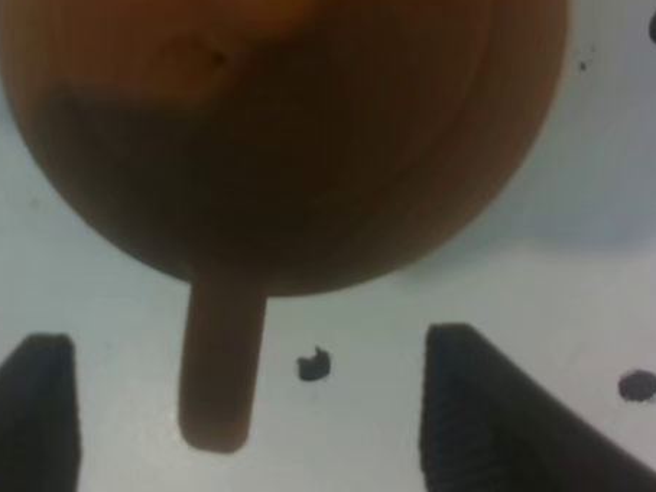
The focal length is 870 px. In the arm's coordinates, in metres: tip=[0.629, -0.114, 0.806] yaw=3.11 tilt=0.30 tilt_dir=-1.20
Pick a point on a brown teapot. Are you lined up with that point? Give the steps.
Brown teapot: pixel (278, 29)
Going straight down, the gripper lands at: (245, 357)
Gap right in the image ~ 0.006 m
Gap up in the image ~ 0.047 m
Image right, in the arm's axes = (cos(yaw), sin(yaw)) = (cos(3.11), sin(3.11)) = (-1.000, 0.032)
Image up, in the arm's axes = (-sin(yaw), cos(yaw)) = (-0.032, -1.000)
Move = gap right * image right + gap up * image up = 0.006 * (-1.000, 0.032) + 0.047 * (-0.032, -1.000) = (-0.008, -0.047) m
Goal = tip + move = (0.629, -0.114) + (-0.008, -0.047) = (0.621, -0.161) m
Distance to move = sqrt((-0.008)**2 + (-0.047)**2) = 0.048 m
Lined up (within 0.02 m)? 0.048 >= 0.02, so no
